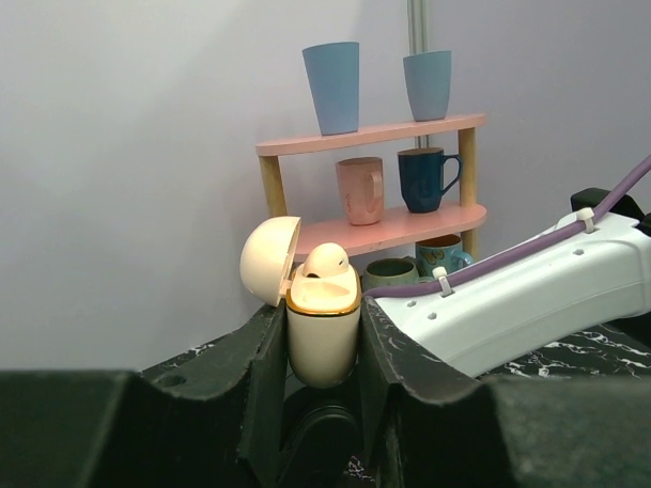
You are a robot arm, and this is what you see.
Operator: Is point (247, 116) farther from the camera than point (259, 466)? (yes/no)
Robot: Yes.
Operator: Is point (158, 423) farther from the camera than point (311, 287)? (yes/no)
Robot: No.
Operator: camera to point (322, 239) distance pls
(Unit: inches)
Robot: 27.5
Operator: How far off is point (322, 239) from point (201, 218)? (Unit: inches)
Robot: 9.1
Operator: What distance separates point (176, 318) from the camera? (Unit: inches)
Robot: 30.2
